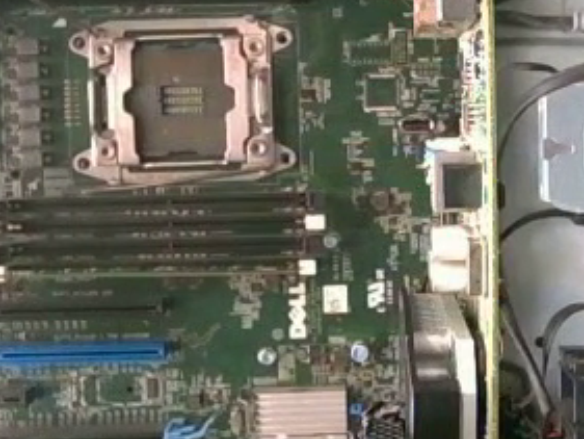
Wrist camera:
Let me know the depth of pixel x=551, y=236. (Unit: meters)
0.386 meters or so.
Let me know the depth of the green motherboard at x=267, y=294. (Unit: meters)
0.393 meters or so.
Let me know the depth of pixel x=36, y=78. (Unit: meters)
0.396 meters or so.
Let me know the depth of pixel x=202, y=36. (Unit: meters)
0.387 meters or so.
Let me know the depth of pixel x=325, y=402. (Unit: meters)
0.388 meters or so.
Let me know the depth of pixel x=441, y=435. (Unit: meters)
0.125 meters or so.
